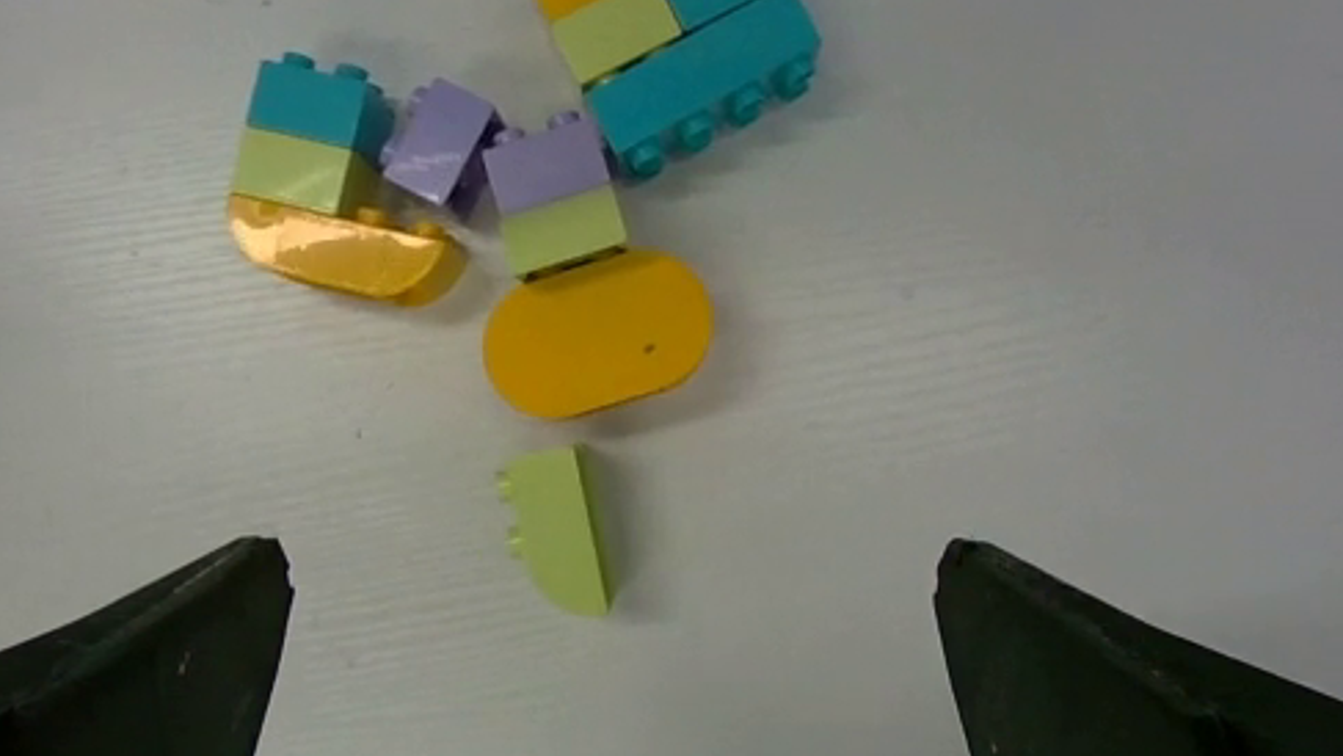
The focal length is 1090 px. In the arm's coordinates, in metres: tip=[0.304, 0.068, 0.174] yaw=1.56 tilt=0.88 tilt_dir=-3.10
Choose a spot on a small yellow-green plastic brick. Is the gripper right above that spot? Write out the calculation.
Small yellow-green plastic brick: pixel (544, 484)
Spot straight below the gripper: (654, 494)
Error right in the image ≈ -0.029 m
Error up in the image ≈ 0.004 m
Image right, in the arm's axes = (cos(yaw), sin(yaw)) = (cos(1.56), sin(1.56)) = (0.011, 1.000)
Image up, in the arm's axes = (-sin(yaw), cos(yaw)) = (-1.000, 0.011)
Move = error right * image right + error up * image up = -0.029 * (0.011, 1.000) + 0.004 * (-1.000, 0.011) = (-0.004, -0.029) m
Goal = tip + move = (0.304, 0.068) + (-0.004, -0.029) = (0.300, 0.039) m
Length of the move = sqrt((-0.004)^2 + (-0.029)^2) = 0.029 m
Lined up (within 0.02 m)? 0.029 >= 0.02, so no
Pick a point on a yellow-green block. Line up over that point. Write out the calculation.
Yellow-green block: pixel (630, 23)
Spot straight below the gripper: (654, 494)
Error right in the image ≈ -0.004 m
Error up in the image ≈ 0.128 m
Image right, in the arm's axes = (cos(yaw), sin(yaw)) = (cos(1.56), sin(1.56)) = (0.011, 1.000)
Image up, in the arm's axes = (-sin(yaw), cos(yaw)) = (-1.000, 0.011)
Move = error right * image right + error up * image up = -0.004 * (0.011, 1.000) + 0.128 * (-1.000, 0.011) = (-0.128, -0.003) m
Goal = tip + move = (0.304, 0.068) + (-0.128, -0.003) = (0.176, 0.065) m
Length of the move = sqrt((-0.128)^2 + (-0.003)^2) = 0.128 m
Already lined up (within 0.02 m)? 0.128 >= 0.02, so no
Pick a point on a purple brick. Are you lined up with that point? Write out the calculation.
Purple brick: pixel (550, 166)
Spot straight below the gripper: (654, 494)
Error right in the image ≈ -0.026 m
Error up in the image ≈ 0.089 m
Image right, in the arm's axes = (cos(yaw), sin(yaw)) = (cos(1.56), sin(1.56)) = (0.011, 1.000)
Image up, in the arm's axes = (-sin(yaw), cos(yaw)) = (-1.000, 0.011)
Move = error right * image right + error up * image up = -0.026 * (0.011, 1.000) + 0.089 * (-1.000, 0.011) = (-0.089, -0.025) m
Goal = tip + move = (0.304, 0.068) + (-0.089, -0.025) = (0.215, 0.043) m
Length of the move = sqrt((-0.089)^2 + (-0.025)^2) = 0.092 m
Lined up (within 0.02 m)? 0.092 >= 0.02, so no
